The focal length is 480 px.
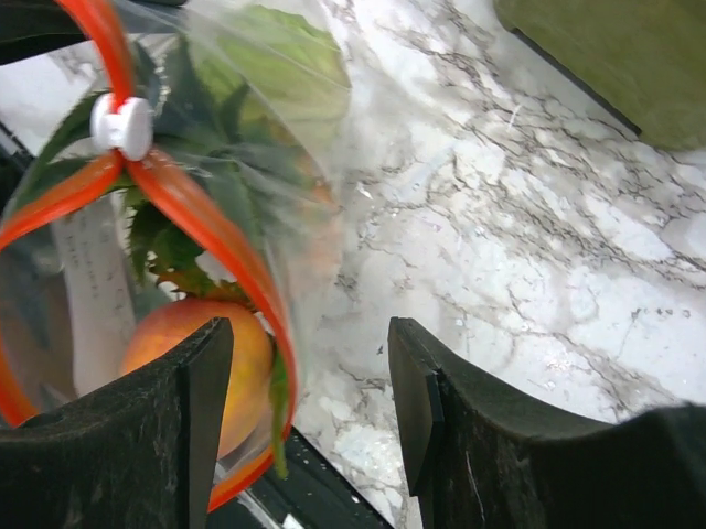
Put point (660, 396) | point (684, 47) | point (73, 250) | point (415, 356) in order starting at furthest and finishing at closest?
point (660, 396), point (684, 47), point (73, 250), point (415, 356)

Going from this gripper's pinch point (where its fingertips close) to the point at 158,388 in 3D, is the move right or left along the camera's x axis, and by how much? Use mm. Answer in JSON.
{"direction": "left", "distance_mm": 23}

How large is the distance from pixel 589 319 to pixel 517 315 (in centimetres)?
5.3

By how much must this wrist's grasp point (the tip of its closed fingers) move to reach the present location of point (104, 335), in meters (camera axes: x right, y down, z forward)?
(-0.082, 0.008, 0.029)

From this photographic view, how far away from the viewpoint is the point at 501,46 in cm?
39.0

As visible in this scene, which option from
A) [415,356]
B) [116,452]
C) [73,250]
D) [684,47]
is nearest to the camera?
[116,452]

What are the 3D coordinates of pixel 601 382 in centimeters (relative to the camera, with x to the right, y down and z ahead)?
(18.8, 9.0, 36.7)

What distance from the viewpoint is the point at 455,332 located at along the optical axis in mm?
377

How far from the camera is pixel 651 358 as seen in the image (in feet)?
1.200

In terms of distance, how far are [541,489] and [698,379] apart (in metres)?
0.393

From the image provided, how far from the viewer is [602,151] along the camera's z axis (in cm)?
37.9

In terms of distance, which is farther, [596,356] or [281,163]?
[596,356]

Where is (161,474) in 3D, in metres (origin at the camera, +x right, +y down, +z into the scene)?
(-0.034, 0.038, 0.083)

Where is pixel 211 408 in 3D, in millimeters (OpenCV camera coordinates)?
(-36, 37, 121)

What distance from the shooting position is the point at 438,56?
393mm

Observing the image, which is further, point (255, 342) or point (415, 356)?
point (255, 342)

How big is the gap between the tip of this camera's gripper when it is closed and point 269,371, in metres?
0.062

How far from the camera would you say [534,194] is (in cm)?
38.0

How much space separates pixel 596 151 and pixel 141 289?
34.9 cm

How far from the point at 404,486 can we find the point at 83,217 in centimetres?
31.4

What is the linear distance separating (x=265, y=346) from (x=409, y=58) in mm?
293

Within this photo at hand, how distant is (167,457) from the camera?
86mm

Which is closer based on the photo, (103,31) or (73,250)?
(103,31)

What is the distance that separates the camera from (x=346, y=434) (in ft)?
1.237

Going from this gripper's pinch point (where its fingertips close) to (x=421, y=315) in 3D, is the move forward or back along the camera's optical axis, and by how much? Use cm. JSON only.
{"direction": "forward", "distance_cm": 23.1}

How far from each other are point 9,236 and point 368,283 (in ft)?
0.922

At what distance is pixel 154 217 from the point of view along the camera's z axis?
163 mm
